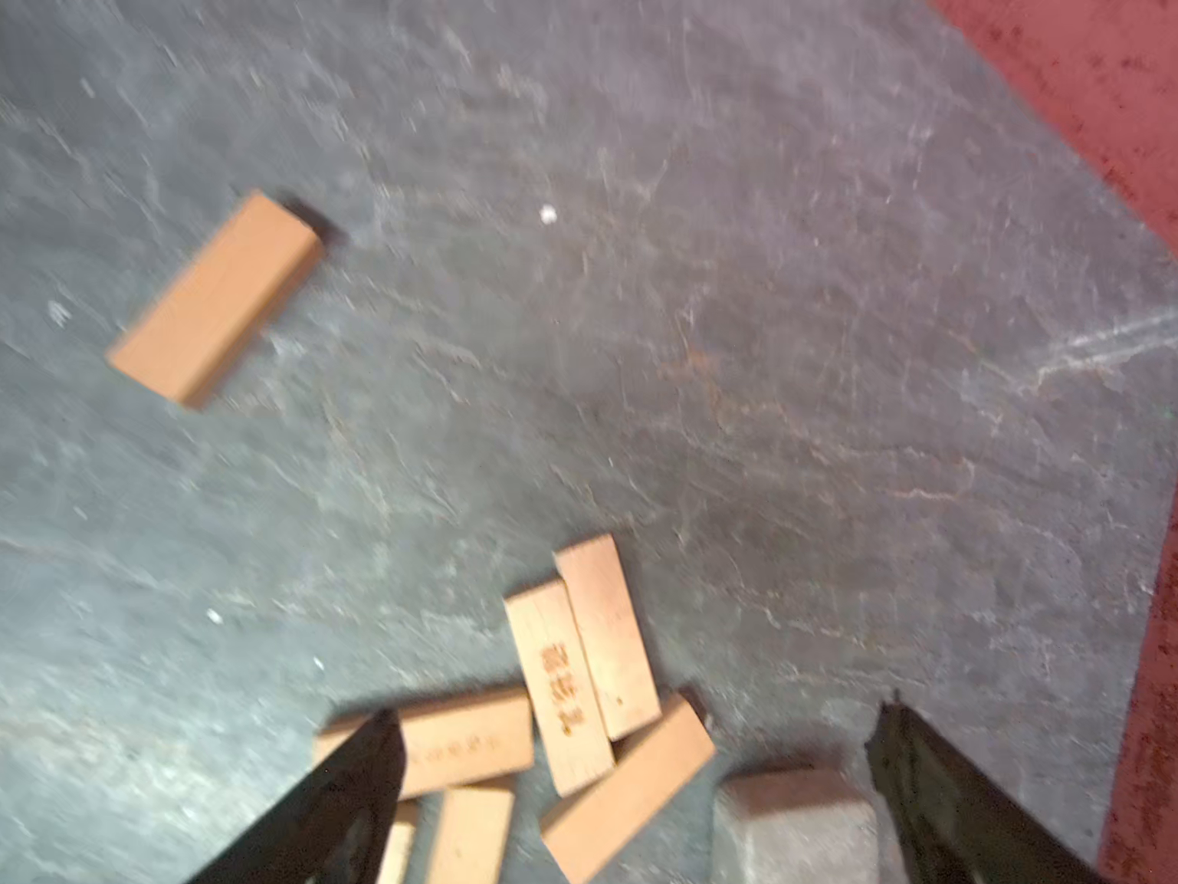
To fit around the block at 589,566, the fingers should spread 2.4 cm.
